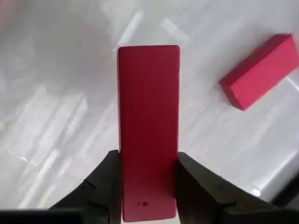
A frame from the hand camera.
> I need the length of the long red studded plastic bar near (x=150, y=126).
0.073 m
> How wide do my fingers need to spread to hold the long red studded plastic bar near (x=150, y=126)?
0.024 m
